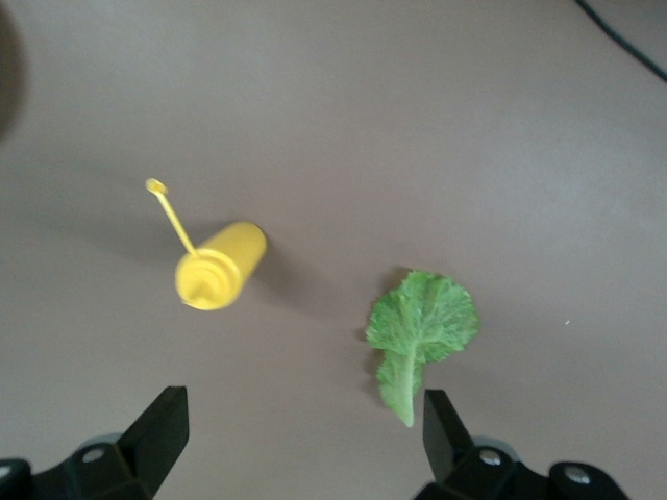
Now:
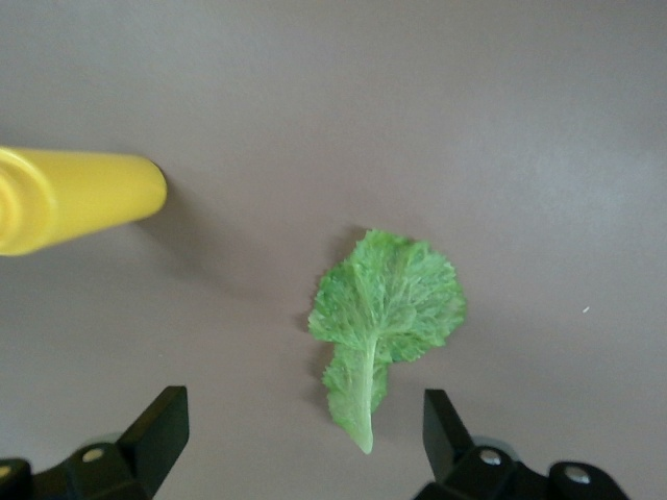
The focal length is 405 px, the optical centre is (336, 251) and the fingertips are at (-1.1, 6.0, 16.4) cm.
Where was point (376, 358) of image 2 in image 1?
[414, 359]
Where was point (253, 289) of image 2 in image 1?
[326, 312]
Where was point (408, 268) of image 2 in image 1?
[437, 296]
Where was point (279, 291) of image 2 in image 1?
[344, 313]
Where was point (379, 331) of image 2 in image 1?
[417, 341]
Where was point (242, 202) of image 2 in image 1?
[319, 252]
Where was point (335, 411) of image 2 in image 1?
[385, 398]
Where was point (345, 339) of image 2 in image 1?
[393, 346]
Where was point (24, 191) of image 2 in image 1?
[229, 274]
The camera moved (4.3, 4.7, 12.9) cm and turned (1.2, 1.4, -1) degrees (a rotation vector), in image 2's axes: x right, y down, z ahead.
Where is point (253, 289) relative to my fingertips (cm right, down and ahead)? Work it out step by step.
In image 1: (326, 312)
Lens distortion: small
Without the rotation = (326, 312) rotated by (-1.2, -1.4, 1) degrees = (315, 320)
Shift in x = 315 - 253 = 62 px
Pixels from centre = 315 - 336 = -21 px
Depth = (focal length × move right - pixels from centre × move ahead) / shift = (405 × 4.3 - (-21) × 12.9) / 62 = (1741.5 - (-270.9)) / 62 = 2012.4 / 62 = 32.5 cm
Right of the camera = (x - centre x) × depth / focal length = (253 - 336) × 32.5 / 405 = -6.7 cm
Down from the camera = (y - centre y) × depth / focal length = (289 - 251) × 32.5 / 405 = 3.0 cm
Offset = (right, down, depth) - fingertips = (-6.7, 3.0, 32.5) - (-1.1, 6.0, 16.4) = (-5.6, -3.0, 16.1) cm
Is that point where the fingertips would close? no
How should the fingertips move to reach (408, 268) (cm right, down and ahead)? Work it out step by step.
In image 1: (437, 296)
Lens distortion: small
Without the rotation = (437, 296) rotated by (-1.2, -1.4, 1) degrees = (426, 306)
Shift in y = 306 - 268 = 38 px
Pixels from centre = 306 - 251 = 55 px
Depth = (focal length × move down - pixels from centre × move ahead) / shift = (405 × 4.7 - 55 × 12.9) / 38 = (1903.5 - 709.5) / 38 = 1194 / 38 = 31.4 cm
Right of the camera = (x - centre x) × depth / focal length = (408 - 336) × 31.4 / 405 = 5.6 cm
Down from the camera = (y - centre y) × depth / focal length = (268 - 251) × 31.4 / 405 = 1.3 cm
Offset = (right, down, depth) - fingertips = (5.6, 1.3, 31.4) - (-1.1, 6.0, 16.4) = (6.7, -4.7, 15.0) cm
Is that point where the fingertips would close? no
